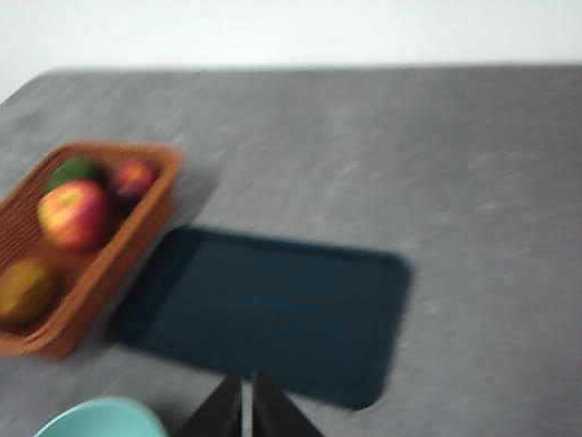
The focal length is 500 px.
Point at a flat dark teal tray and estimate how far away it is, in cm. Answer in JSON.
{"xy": [268, 307], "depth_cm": 46.9}
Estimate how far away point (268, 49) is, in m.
0.760
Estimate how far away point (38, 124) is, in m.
0.838
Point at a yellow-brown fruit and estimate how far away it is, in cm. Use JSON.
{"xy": [20, 292], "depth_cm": 48.8}
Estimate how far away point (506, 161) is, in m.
0.528
